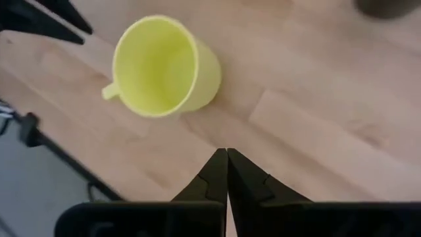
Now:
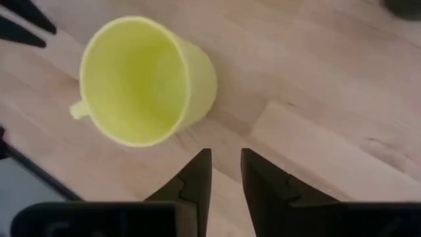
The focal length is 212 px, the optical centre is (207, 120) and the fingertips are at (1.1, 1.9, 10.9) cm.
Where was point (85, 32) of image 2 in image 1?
[113, 34]
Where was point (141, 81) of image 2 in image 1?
[158, 72]
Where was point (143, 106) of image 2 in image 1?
[158, 92]
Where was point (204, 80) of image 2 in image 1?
[210, 72]
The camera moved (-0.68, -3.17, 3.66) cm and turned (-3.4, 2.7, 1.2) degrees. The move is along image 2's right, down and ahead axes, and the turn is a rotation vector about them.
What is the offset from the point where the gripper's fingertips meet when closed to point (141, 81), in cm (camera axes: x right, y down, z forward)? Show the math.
Match in image 1: (158, 72)
Lens distortion: small
Corrected for the turn = (158, 72) rotated by (3.4, -2.7, -1.2) degrees = (145, 59)
Disparity in y = 59 - 81 = -22 px
Pixels from centre = 59 - 120 = -61 px
Depth = (focal length * move down - pixels from centre * move ahead) / disparity = (212 * (-3.17) - (-61) * 3.66) / (-22) = (-672.04 - (-223.26)) / (-22) = -448.78 / (-22) = 20.4 cm
Right of the camera = (x - centre x) * depth / focal length = (141 - 207) * 20.4 / 212 = -6.4 cm
Down from the camera = (y - centre y) * depth / focal length = (81 - 120) * 20.4 / 212 = -3.8 cm
From the fingertips = (right, down, depth) - fingertips = (-6.4, -3.8, 20.4) - (1.1, 1.9, 10.9) = (-7.5, -5.7, 9.5) cm
Between the fingers? no
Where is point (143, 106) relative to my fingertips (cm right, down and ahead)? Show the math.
Match in image 1: (158, 92)
Lens distortion: small
Corrected for the turn = (158, 92) rotated by (3.4, -2.7, -1.2) degrees = (146, 80)
Disparity in y = 80 - 106 = -26 px
Pixels from centre = 80 - 120 = -40 px
Depth = (focal length * move down - pixels from centre * move ahead) / disparity = (212 * (-3.17) - (-40) * 3.66) / (-26) = (-672.04 - (-146.4)) / (-26) = -525.64 / (-26) = 20.2 cm
Right of the camera = (x - centre x) * depth / focal length = (143 - 207) * 20.2 / 212 = -6.1 cm
Down from the camera = (y - centre y) * depth / focal length = (106 - 120) * 20.2 / 212 = -1.3 cm
From the fingertips = (right, down, depth) - fingertips = (-6.1, -1.3, 20.2) - (1.1, 1.9, 10.9) = (-7.2, -3.2, 9.3) cm
Between the fingers? no
